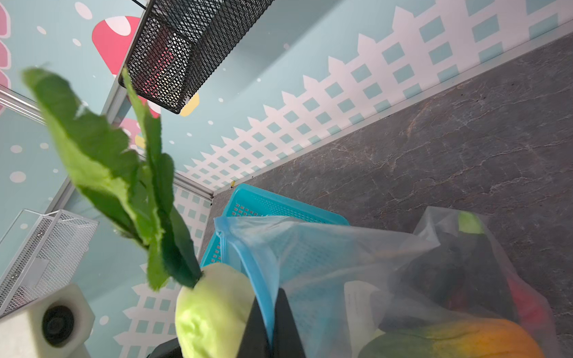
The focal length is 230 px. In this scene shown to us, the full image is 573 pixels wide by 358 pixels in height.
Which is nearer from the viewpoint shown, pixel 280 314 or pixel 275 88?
pixel 280 314

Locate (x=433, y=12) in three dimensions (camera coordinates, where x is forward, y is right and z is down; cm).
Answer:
(36.5, 22.5, -24.1)

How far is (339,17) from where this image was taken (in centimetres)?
37.8

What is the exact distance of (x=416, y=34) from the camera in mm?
392

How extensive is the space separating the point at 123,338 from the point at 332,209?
68.7 centimetres

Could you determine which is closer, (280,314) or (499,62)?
(280,314)

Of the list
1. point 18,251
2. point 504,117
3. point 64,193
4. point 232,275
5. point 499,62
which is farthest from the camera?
point 64,193

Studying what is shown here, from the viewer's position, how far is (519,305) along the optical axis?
0.819ft

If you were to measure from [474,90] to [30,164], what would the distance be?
1025 mm

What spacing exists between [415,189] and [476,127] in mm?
121

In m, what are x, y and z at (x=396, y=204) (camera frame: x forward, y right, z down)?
(0.399, 0.183, 0.039)

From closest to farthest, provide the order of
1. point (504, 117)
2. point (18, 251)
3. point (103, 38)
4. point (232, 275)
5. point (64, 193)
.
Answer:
point (232, 275)
point (504, 117)
point (103, 38)
point (18, 251)
point (64, 193)

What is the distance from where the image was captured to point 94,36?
1.439 feet

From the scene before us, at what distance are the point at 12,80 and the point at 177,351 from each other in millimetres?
826

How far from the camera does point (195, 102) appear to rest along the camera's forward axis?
0.558 meters

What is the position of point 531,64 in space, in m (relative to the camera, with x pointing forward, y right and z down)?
(0.353, 0.352, -0.155)

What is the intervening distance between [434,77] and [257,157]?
474mm

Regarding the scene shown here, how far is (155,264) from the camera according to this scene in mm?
79

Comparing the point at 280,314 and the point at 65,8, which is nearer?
the point at 280,314

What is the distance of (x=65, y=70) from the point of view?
508mm

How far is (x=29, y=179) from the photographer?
570mm

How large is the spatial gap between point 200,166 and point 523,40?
32.01 inches

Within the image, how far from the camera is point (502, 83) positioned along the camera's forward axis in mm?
367
